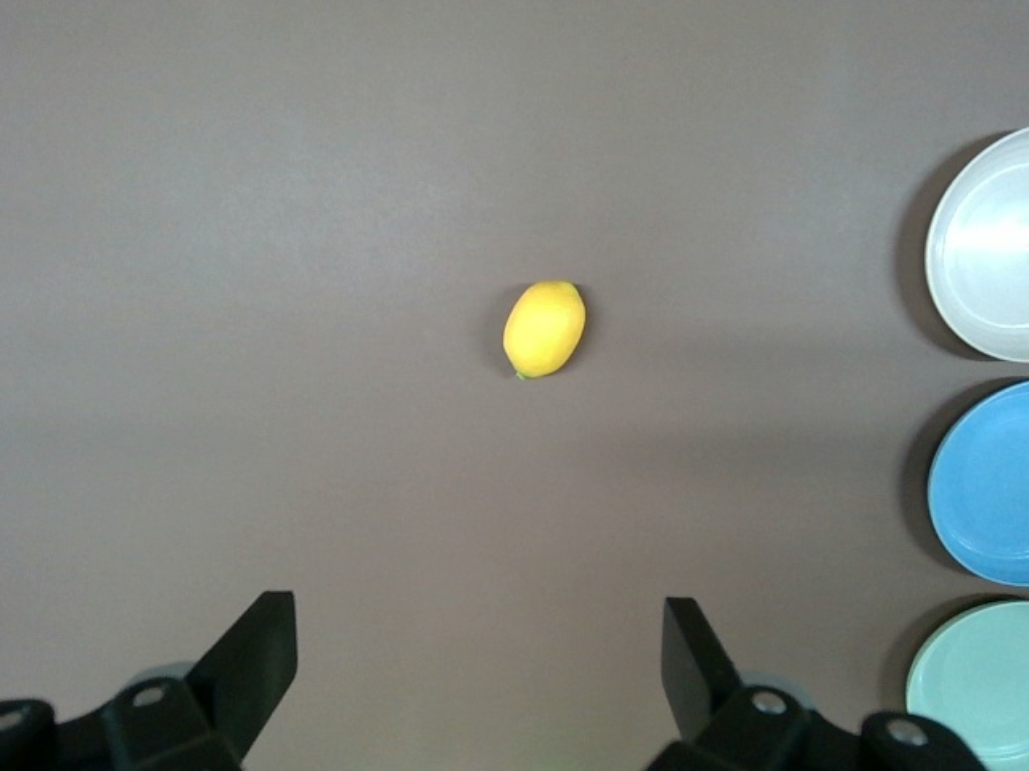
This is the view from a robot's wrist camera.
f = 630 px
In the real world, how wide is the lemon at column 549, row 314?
Roughly 0.065 meters.
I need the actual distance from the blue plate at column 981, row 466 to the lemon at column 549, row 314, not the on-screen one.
About 0.426 meters, straight-line.
